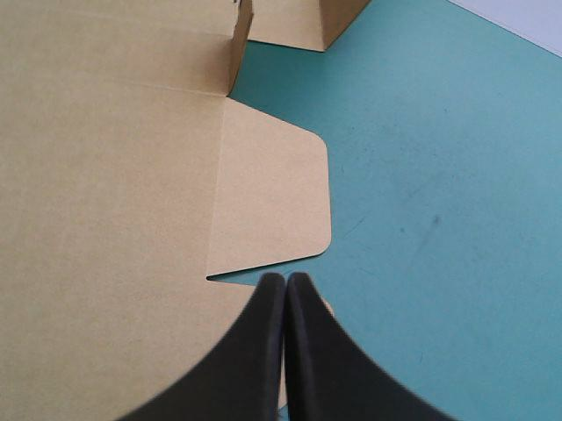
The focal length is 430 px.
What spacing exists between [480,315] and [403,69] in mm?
285

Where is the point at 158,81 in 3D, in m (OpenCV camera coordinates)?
(-0.117, -0.105, 0.420)

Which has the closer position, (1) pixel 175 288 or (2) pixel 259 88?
(1) pixel 175 288

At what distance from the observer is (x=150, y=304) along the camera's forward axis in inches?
11.90

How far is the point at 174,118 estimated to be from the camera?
39.7 centimetres

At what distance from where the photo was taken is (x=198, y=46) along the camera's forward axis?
0.458 m

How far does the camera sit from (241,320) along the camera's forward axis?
92 mm

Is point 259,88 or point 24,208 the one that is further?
point 259,88

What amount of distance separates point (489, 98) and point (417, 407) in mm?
511

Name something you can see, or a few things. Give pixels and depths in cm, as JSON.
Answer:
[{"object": "box", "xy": [115, 174], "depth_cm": 35.4}]

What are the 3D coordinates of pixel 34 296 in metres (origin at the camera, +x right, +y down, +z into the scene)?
(-0.163, 0.071, 0.291)

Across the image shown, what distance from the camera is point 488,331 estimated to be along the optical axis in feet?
1.128

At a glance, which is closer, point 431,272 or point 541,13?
point 431,272

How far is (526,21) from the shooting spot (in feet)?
2.020

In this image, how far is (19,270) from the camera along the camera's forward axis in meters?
0.298

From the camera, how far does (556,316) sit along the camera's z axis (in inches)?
14.31

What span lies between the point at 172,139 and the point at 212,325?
168mm

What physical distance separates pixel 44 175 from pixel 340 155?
0.828 feet
